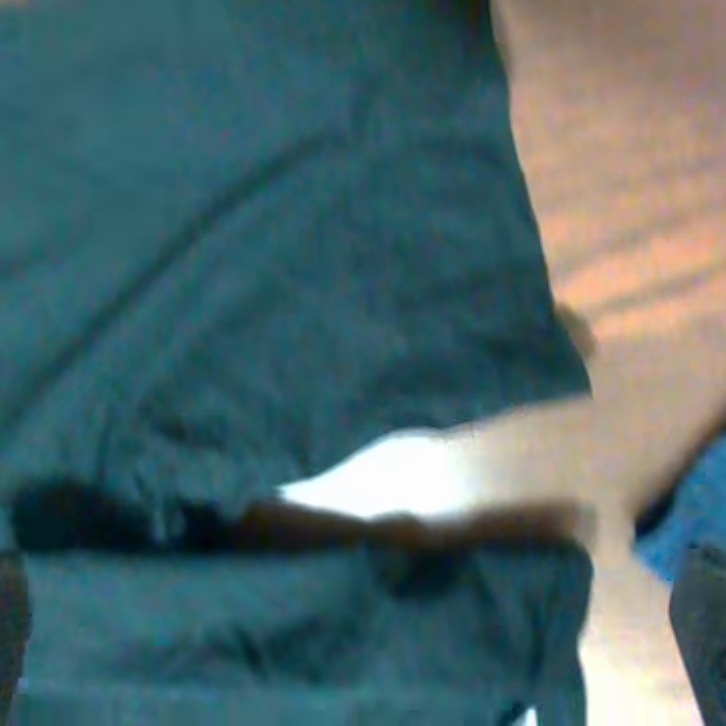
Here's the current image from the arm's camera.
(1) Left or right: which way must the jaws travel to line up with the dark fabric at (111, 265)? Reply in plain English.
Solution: Left!
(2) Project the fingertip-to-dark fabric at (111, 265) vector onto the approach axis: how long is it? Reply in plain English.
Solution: I'd say 21.1 cm.
